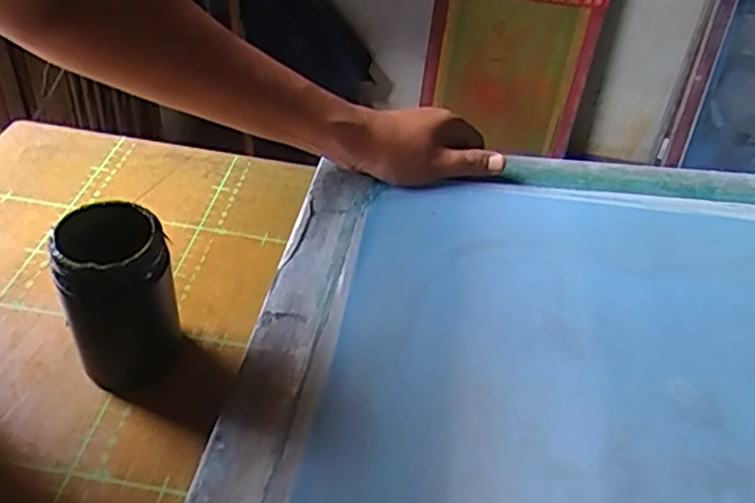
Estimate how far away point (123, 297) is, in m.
0.344
